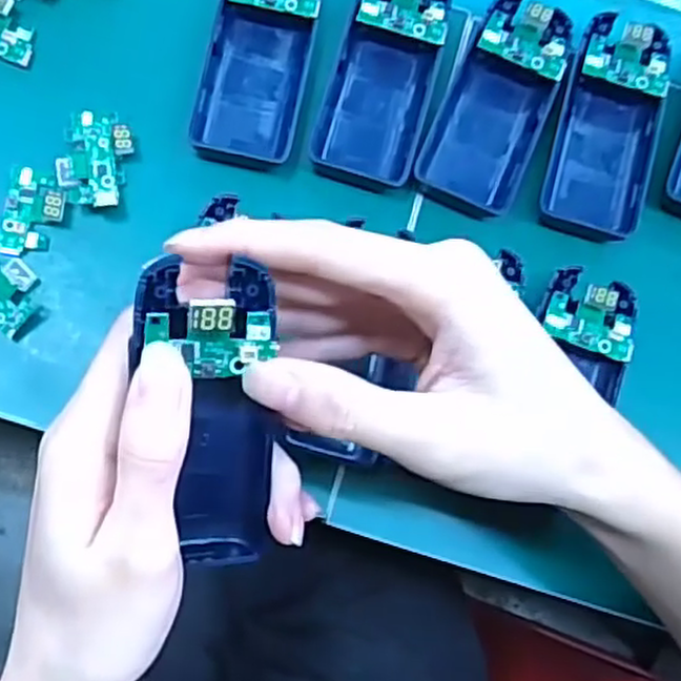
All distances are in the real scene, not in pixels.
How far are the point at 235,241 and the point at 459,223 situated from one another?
0.529 feet

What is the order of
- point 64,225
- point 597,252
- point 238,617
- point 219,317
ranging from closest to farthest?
point 219,317
point 64,225
point 597,252
point 238,617

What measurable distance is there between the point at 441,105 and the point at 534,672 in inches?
19.74

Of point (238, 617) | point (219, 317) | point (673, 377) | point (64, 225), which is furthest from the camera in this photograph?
point (673, 377)

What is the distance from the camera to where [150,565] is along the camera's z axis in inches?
8.31

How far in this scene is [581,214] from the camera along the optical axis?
36.7cm

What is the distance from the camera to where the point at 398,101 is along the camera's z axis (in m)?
0.367

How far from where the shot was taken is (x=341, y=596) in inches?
16.78

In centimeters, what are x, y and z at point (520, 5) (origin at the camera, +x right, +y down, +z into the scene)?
(8.2, -15.3, 37.4)

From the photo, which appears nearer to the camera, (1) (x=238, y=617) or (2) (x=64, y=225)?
(2) (x=64, y=225)

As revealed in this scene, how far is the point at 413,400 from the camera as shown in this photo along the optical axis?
0.223 meters

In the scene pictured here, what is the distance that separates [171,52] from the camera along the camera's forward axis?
360 millimetres

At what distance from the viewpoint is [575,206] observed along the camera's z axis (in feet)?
1.202

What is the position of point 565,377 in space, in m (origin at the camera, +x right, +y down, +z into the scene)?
(0.071, 0.012, 0.252)

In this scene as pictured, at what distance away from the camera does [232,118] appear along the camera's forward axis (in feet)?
1.154

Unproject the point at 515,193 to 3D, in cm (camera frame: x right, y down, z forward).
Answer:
(7.7, -6.5, 35.8)

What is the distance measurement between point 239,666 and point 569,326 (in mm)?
272

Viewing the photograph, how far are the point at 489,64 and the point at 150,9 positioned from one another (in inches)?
6.30

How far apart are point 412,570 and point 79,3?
333 millimetres

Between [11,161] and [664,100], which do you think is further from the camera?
[664,100]

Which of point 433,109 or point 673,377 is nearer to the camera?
point 433,109

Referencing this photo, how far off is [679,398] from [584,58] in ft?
0.901

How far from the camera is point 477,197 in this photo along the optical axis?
0.358 meters
